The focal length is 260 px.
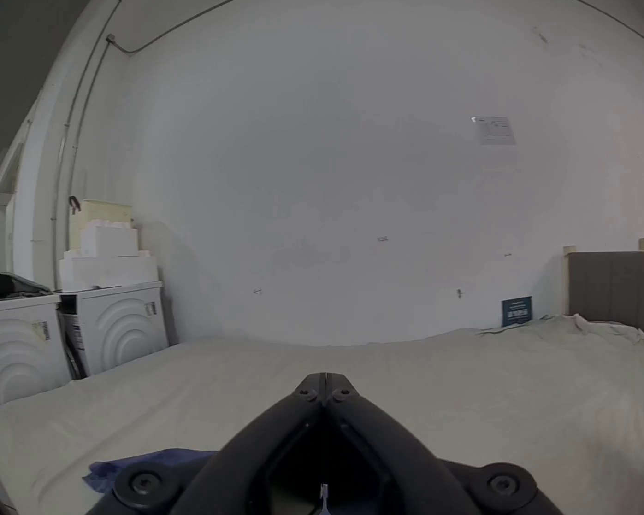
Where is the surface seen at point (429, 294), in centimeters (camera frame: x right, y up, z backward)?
(49.1, -16.9, -112.3)

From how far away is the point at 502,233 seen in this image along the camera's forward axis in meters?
1.046

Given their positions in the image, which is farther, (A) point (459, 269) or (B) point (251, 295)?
(B) point (251, 295)

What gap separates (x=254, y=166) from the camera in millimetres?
1313

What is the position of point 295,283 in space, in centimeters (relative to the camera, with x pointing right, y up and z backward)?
(-12.8, -12.7, -126.3)

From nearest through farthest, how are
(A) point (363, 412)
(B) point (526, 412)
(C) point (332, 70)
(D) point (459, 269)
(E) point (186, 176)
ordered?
(A) point (363, 412) < (B) point (526, 412) < (D) point (459, 269) < (C) point (332, 70) < (E) point (186, 176)

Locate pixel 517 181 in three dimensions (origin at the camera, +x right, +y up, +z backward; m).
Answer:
(0.963, 0.380, -1.022)

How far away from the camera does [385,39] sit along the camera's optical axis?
1151mm

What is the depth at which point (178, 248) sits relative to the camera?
1430 millimetres

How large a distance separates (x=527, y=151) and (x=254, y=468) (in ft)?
5.106

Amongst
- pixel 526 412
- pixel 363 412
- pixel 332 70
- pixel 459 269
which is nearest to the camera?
pixel 363 412

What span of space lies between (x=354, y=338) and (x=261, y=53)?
178.0cm

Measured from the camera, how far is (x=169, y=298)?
57.13 inches

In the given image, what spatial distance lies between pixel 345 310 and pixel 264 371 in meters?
0.496

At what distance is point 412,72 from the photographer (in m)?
1.126

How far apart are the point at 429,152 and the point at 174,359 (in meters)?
1.498

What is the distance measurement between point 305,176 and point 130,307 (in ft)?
3.650

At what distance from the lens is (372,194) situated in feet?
3.880

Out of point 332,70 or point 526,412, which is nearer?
point 526,412

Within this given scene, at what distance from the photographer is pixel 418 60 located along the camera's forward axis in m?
1.114

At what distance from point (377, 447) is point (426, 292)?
1.168 m

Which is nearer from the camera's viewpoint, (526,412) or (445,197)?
(526,412)

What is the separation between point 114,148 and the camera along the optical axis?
1622 millimetres
